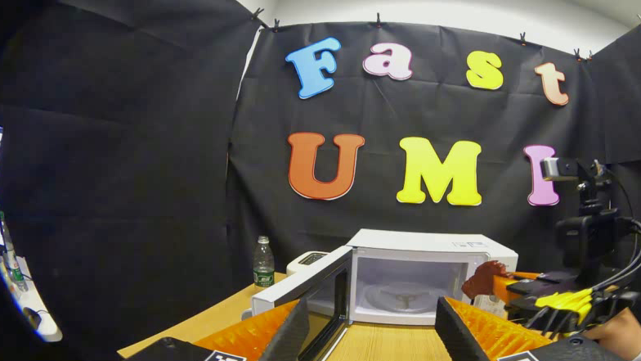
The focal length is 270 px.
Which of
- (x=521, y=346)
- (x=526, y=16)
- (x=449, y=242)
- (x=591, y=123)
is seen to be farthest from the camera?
(x=526, y=16)

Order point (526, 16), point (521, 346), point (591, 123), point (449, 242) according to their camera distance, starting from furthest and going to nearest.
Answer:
point (526, 16) > point (591, 123) > point (449, 242) > point (521, 346)

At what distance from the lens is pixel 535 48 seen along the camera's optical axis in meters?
0.858

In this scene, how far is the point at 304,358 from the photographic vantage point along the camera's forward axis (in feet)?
1.035

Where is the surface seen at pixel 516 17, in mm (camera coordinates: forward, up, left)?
(930, 1152, -1073)

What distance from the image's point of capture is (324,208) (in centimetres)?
98.2

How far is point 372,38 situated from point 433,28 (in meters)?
0.320

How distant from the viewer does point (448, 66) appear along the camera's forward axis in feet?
3.156

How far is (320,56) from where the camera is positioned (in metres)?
1.100

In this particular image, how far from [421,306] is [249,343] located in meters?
0.580

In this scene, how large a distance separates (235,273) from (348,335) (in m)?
0.682

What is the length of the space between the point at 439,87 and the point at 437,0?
74.4 centimetres

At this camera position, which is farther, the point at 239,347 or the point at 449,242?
the point at 449,242

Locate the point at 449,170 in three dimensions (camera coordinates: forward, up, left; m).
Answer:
(0.911, 0.045, -0.489)

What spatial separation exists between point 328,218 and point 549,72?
1.328 m

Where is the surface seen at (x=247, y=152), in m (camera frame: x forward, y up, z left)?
(1.032, 0.126, 0.301)

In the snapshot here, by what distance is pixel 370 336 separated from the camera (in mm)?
466

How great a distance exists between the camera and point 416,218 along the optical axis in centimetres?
91.6

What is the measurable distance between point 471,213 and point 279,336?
3.158ft

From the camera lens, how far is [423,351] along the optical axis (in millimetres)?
385

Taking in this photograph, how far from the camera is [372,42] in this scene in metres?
1.065

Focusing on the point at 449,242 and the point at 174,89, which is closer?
the point at 449,242

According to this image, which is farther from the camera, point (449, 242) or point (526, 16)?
point (526, 16)
